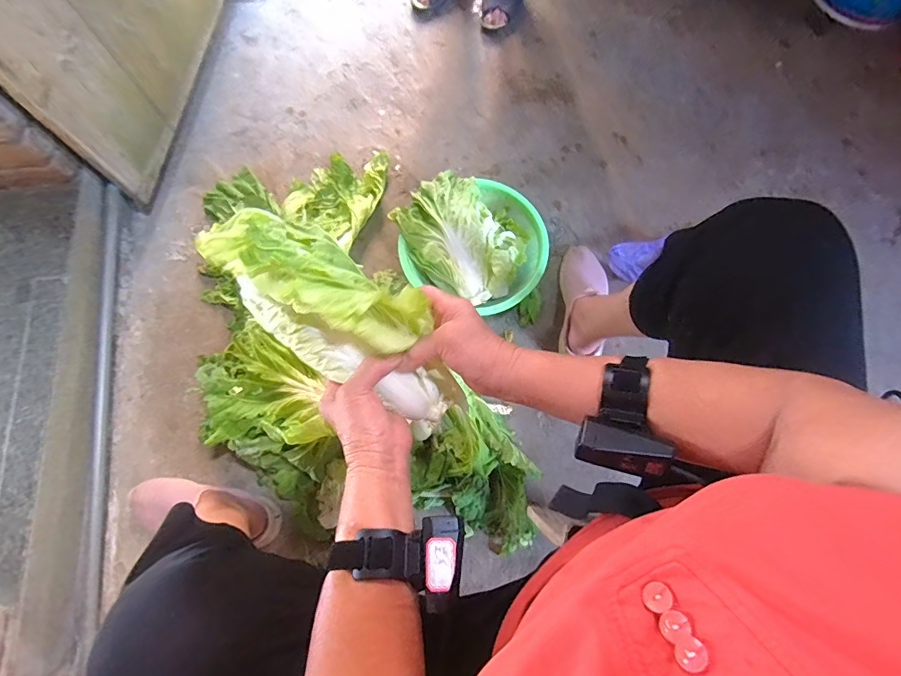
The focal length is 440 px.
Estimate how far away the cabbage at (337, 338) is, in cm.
40.9
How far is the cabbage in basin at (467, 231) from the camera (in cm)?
87.5
